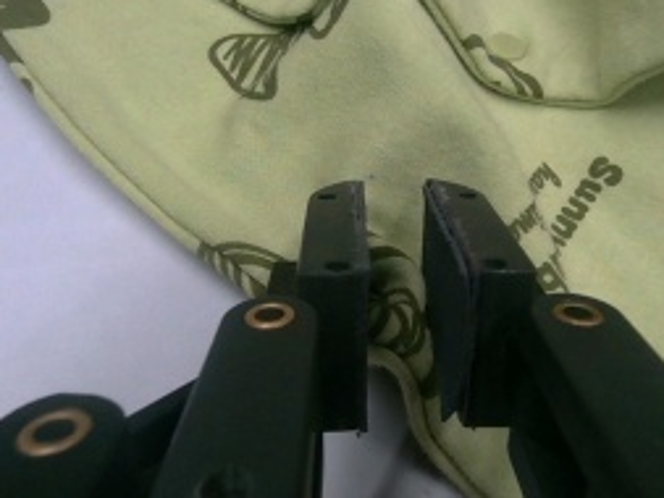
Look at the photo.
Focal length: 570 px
Under 7 centimeters from the camera, point (129, 100)?
No.

Estimate the real-world distance between point (547, 132) and point (544, 3). (in cm) No need to be exact.
Approximately 4 centimeters.

How much depth separates point (148, 347) from point (547, 132) in cm? No need to be exact.
Approximately 2 centimeters.

Can you see whether point (103, 179) or point (544, 3) is farther from the camera?
Point (544, 3).

depth of point (119, 352)
(in cm) No need to be exact.
Approximately 10 centimeters.

